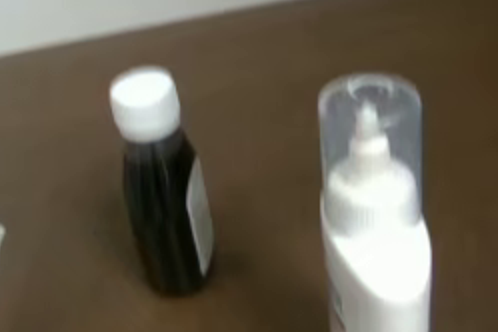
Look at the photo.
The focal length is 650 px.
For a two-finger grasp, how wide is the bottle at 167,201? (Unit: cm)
Approximately 3.9 cm.
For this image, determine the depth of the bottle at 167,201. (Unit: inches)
Approximately 11.8 in.
